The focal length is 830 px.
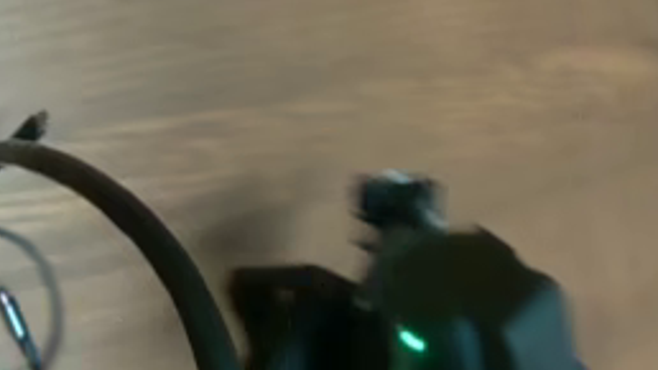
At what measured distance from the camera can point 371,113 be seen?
64.7cm

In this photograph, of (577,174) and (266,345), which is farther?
(577,174)

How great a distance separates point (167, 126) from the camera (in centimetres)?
52.8

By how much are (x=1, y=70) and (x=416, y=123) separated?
1.121 ft

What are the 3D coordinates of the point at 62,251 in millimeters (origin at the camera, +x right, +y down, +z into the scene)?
(-159, 39, 480)

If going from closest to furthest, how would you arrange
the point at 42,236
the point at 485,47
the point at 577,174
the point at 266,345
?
the point at 266,345, the point at 42,236, the point at 485,47, the point at 577,174

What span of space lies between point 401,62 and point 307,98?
10.3cm

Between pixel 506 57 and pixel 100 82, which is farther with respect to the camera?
pixel 506 57

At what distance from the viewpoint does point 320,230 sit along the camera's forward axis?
0.612 metres

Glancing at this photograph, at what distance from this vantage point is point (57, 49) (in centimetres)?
47.9

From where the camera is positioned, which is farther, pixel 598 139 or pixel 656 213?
pixel 656 213

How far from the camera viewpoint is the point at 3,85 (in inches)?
18.00

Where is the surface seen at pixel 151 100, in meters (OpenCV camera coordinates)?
(-0.114, -0.054, 0.521)

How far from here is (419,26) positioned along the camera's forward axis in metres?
0.685

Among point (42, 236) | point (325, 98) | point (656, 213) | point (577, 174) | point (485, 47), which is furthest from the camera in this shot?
point (656, 213)

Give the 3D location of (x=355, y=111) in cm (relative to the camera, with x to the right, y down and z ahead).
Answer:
(1.9, -5.6, 63.7)

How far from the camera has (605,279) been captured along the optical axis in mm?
856

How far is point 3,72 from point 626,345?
2.238ft

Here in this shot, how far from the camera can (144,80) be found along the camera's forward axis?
1.699 feet

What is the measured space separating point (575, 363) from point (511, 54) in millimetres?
466

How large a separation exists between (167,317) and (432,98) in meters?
0.296

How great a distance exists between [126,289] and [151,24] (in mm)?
169

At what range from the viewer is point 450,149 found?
2.319 ft
